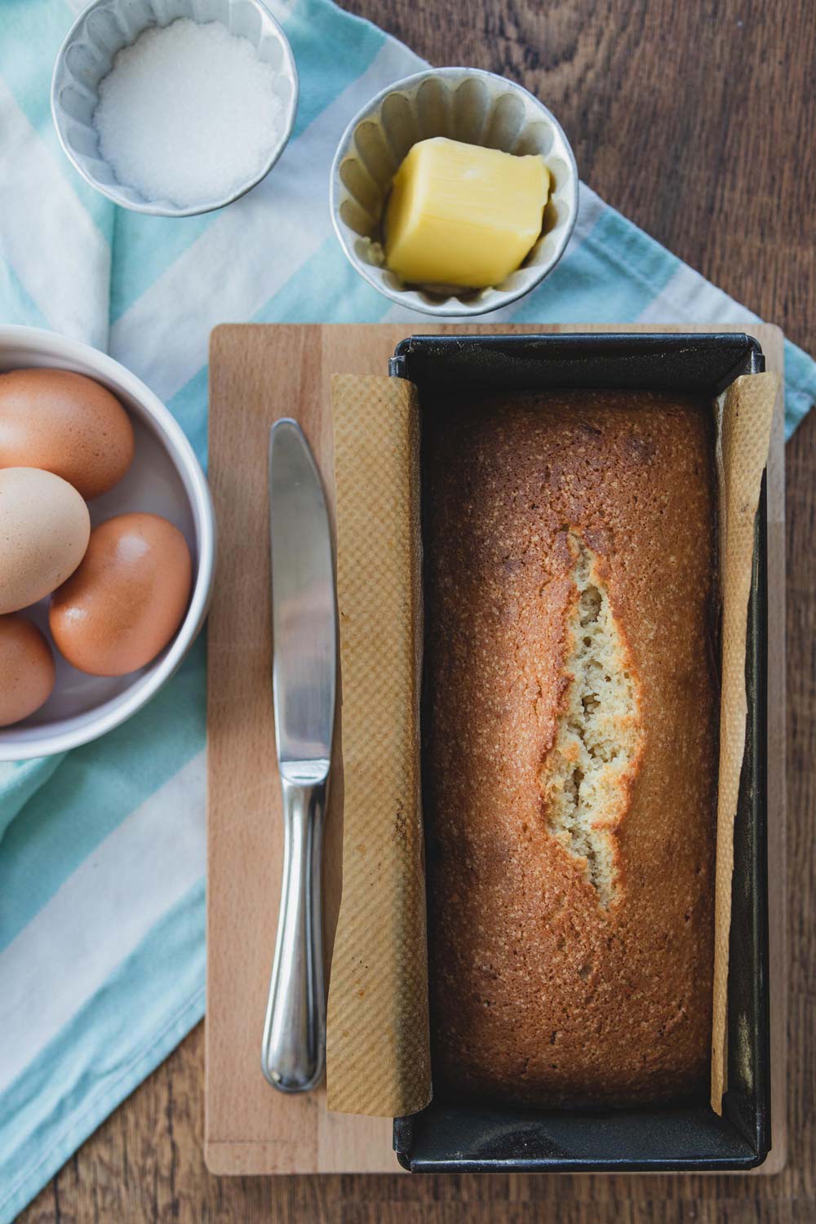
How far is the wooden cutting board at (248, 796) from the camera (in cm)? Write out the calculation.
Endpoints: (398, 322), (398, 1173)
Physical size ≈ 27.2 cm
Size in the image = 1173 - 322 = 851 px
Focal length ≈ 2210 px
Depth = focal length × physical size / size in the image = 2210 × 27.2 / 851 = 70.6 cm
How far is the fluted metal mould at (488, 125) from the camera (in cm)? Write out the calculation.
Endpoints: (454, 68), (454, 319)
Physical size ≈ 7.9 cm
Size in the image = 319 - 68 = 251 px
Depth = focal length × physical size / size in the image = 2210 × 7.9 / 251 = 69.6 cm
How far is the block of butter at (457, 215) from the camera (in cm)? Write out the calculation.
Endpoints: (385, 214), (544, 214)
Physical size ≈ 4.9 cm
Size in the image = 544 - 385 = 159 px
Depth = focal length × physical size / size in the image = 2210 × 4.9 / 159 = 68.1 cm
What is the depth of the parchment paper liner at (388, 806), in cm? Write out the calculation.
Endpoints: (397, 377), (388, 1119)
Physical size ≈ 21.9 cm
Size in the image = √((397 - 388)² + (1119 - 377)²) = 742 px
Depth = focal length × physical size / size in the image = 2210 × 21.9 / 742 = 65.2 cm
